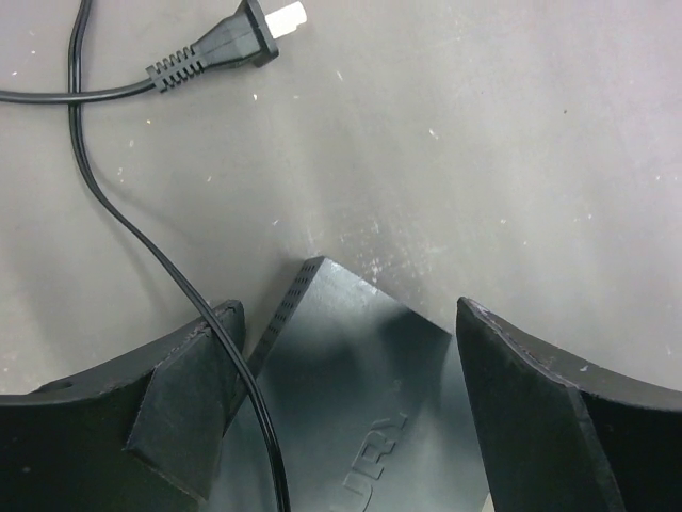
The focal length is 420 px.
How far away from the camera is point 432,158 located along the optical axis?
0.183 meters

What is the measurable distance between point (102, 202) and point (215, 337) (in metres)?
0.064

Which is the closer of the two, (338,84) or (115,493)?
(115,493)

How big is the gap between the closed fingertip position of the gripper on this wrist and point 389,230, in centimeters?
4.2

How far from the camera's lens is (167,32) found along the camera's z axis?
0.488 ft

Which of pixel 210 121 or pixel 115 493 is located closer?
pixel 115 493

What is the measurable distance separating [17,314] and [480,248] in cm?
17.6

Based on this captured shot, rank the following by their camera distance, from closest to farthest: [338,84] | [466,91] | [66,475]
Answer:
[66,475], [338,84], [466,91]

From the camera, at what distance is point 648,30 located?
23.3cm

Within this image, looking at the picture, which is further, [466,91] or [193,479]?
[466,91]

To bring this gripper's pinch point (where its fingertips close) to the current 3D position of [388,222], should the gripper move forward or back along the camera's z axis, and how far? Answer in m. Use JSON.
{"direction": "forward", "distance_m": 0.025}

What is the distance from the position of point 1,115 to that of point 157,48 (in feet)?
0.177

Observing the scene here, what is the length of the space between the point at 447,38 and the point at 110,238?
164mm

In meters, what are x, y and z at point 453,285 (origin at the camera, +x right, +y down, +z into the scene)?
(0.047, 0.013, 0.183)

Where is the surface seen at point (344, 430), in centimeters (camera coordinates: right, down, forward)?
(-0.1, 5.7, 13.7)

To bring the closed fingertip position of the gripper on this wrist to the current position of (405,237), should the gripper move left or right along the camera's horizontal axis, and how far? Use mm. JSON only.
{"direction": "right", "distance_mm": 24}

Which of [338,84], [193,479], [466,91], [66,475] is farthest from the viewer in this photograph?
[466,91]

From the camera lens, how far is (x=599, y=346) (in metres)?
0.210

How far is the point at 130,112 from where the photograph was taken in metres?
0.144

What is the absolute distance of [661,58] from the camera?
0.236 metres

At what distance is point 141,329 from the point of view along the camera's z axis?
0.141m

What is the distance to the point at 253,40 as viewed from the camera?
13.5 cm

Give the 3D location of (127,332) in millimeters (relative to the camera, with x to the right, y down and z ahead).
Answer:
(-74, 26, 140)

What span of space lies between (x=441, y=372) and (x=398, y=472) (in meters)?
0.037

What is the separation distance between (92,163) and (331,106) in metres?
0.090

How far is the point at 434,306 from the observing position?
0.179m

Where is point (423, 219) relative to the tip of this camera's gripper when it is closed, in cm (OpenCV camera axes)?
(3.2, -3.5, 3.1)
